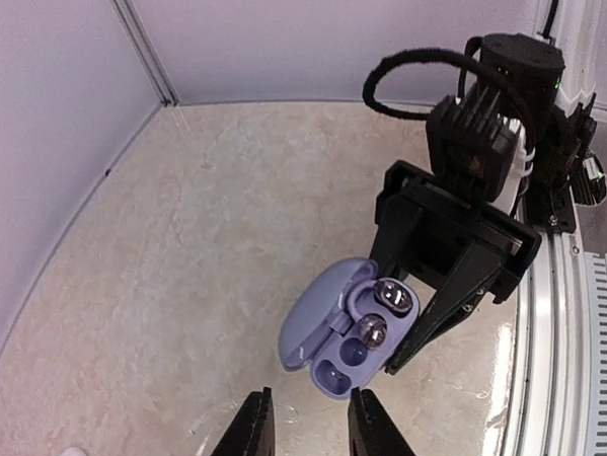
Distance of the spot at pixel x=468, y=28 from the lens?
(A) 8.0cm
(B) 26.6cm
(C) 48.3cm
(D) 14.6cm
(C)
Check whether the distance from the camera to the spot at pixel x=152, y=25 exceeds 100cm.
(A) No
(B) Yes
(A)
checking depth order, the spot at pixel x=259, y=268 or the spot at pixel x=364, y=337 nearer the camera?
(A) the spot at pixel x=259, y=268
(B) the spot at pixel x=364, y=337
(B)
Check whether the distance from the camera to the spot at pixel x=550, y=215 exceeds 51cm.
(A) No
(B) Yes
(A)
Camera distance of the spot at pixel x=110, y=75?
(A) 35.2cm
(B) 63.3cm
(B)
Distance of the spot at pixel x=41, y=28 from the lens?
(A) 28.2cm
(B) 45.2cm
(B)
